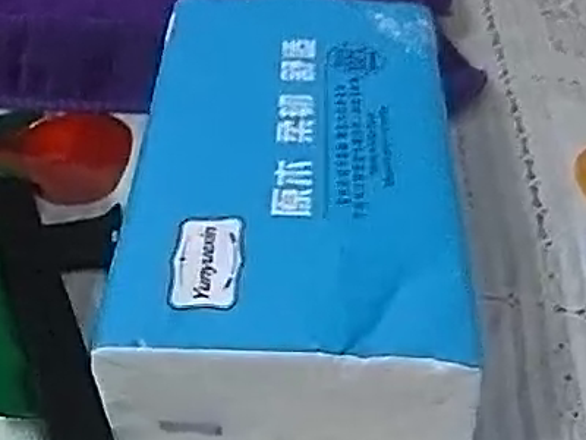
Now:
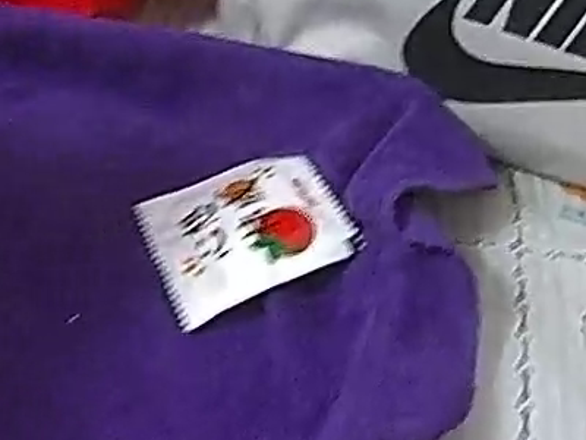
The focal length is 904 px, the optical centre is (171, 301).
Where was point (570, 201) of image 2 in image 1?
out of view
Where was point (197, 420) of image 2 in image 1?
hidden
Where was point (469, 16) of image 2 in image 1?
out of view
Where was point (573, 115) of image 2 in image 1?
out of view
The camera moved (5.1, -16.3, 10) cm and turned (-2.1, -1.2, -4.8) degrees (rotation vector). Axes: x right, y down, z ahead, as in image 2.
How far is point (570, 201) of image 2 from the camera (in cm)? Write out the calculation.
Same point in image 1: out of view, so can't triangulate
Depth: about 33.2 cm
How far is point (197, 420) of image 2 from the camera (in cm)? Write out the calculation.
Same point in image 1: hidden, so can't triangulate
Depth: about 26.8 cm
